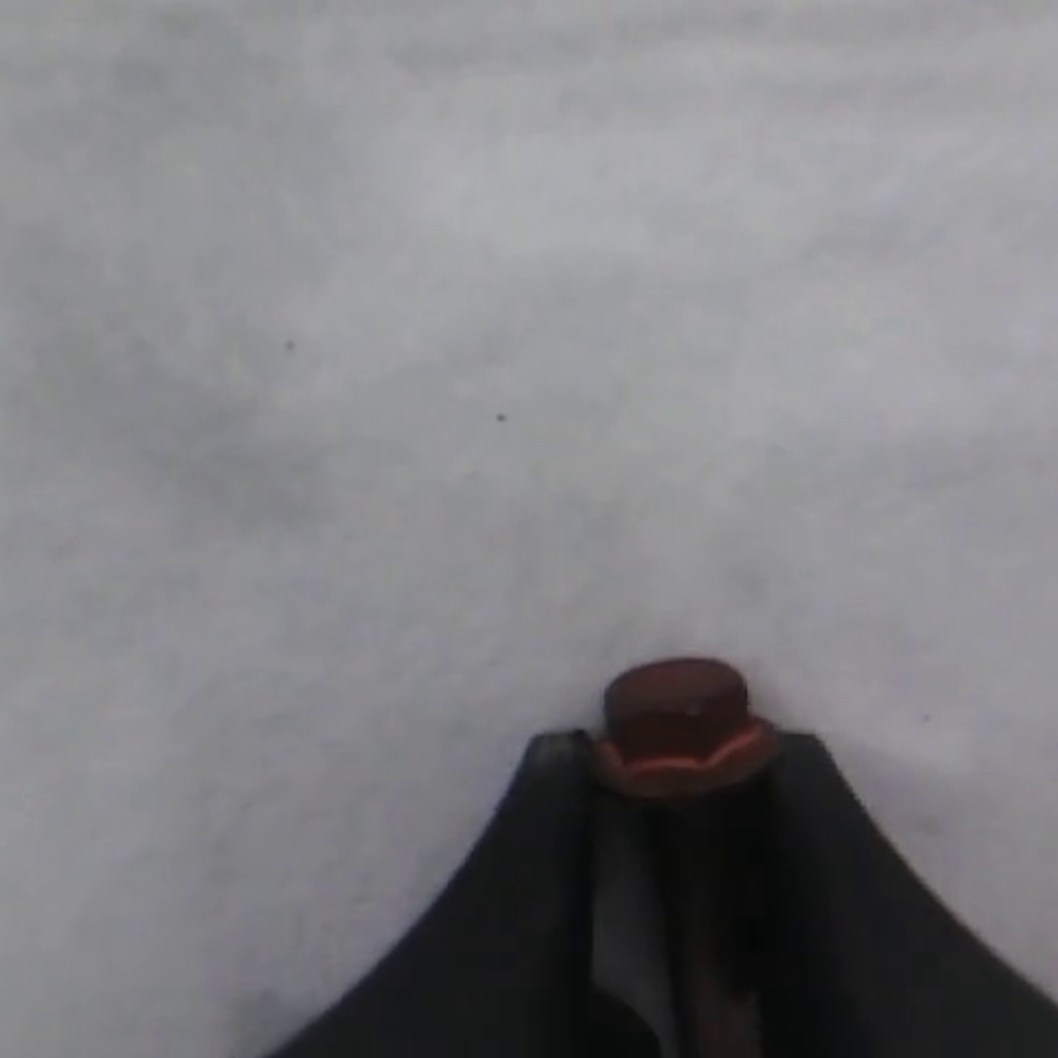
Depth estimate for the reddish-brown bolt located at (675, 713), please. Answer in mm.
103
What is the distance between the reddish-brown bolt located at (675, 713) and the white cloth located at (616, 331), measured point to point, in mm?
38
will need to grip the reddish-brown bolt located at (675, 713), how wide is it
Answer in mm.
16
So how far away from us is the white cloth located at (616, 331) in this picture, in mm?
108
